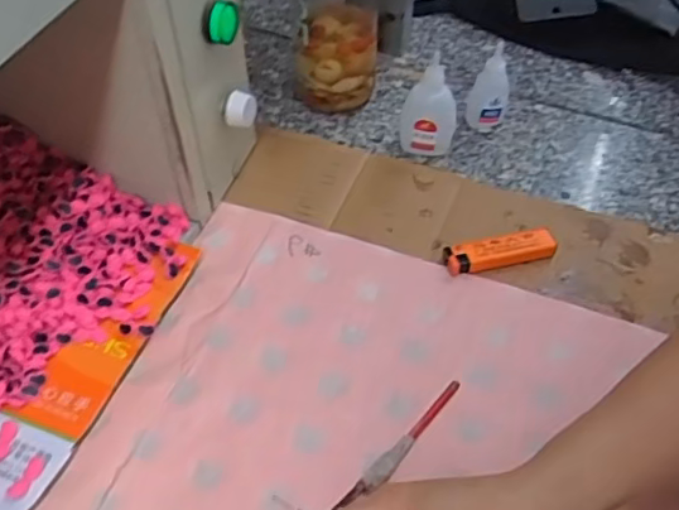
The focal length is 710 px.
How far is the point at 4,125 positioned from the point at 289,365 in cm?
26.7

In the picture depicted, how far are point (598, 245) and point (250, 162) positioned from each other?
0.281m

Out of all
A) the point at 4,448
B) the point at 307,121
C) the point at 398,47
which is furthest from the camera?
the point at 398,47

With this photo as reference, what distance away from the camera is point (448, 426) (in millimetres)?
433

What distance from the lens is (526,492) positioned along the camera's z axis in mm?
327

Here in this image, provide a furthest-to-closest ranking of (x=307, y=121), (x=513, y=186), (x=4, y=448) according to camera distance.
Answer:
(x=307, y=121) > (x=513, y=186) > (x=4, y=448)

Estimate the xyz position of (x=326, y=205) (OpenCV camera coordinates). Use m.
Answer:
(-0.010, -0.039, 0.563)

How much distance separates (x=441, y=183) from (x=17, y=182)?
12.61 inches

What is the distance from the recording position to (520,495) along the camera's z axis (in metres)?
0.326

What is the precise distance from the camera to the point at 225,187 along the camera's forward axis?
576 millimetres

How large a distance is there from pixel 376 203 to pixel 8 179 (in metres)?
0.271

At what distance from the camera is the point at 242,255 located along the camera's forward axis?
1.747 feet

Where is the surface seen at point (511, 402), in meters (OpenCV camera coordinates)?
(0.107, 0.091, 0.443)

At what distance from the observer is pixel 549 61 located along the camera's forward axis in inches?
27.32

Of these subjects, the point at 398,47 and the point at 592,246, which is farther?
the point at 398,47

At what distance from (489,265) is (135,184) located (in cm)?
26.7

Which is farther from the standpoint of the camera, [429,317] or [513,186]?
[513,186]

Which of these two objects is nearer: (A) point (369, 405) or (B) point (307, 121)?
(A) point (369, 405)

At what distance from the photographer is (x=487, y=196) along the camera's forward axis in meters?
0.567

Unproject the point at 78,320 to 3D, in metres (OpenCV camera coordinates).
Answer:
(-0.170, 0.042, 0.467)

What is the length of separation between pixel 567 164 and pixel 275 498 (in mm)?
367

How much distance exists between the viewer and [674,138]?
61.4cm

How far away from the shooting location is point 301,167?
59.4 cm
